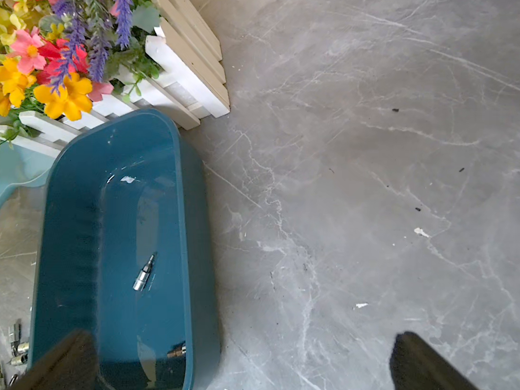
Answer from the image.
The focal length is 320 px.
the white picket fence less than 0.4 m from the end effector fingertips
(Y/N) Y
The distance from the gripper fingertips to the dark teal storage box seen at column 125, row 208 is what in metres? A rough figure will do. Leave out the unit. 0.29
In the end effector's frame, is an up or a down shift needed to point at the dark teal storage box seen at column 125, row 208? down
